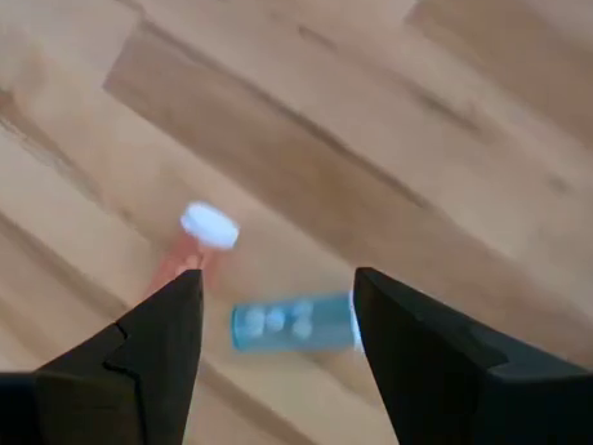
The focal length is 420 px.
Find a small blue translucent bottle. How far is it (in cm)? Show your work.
Location: (310, 323)
Endpoints: (291, 299), (297, 349)
Size in pixels = √((297 - 291)² + (349 - 299)²) = 50 px
Real size ≈ 2.5 cm
Distance = focal length · real size / size in pixels = 420 · 2.5 / 50 = 21.0 cm
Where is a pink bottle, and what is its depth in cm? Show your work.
Location: (206, 239)
Endpoints: (172, 246), (215, 267)
Size in pixels = √((215 - 172)² + (267 - 246)²) = 48 px
Real size ≈ 2.4 cm
Distance = focal length · real size / size in pixels = 420 · 2.4 / 48 = 21.0 cm
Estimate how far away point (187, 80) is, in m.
0.20
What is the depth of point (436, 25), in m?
0.17
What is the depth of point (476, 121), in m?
0.18
